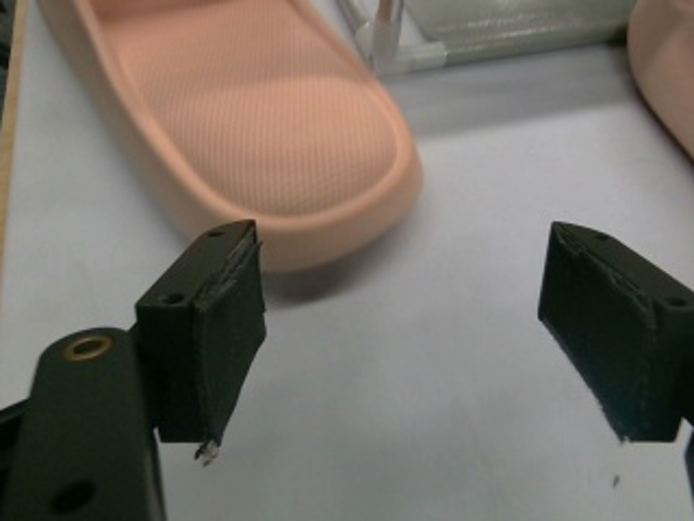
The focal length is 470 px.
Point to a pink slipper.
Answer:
<272, 131>
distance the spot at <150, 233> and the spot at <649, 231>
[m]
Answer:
0.187
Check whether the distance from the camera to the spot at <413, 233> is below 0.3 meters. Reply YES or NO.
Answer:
YES
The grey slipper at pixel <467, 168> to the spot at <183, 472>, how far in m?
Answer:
not found
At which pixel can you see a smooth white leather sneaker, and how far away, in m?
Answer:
not in frame
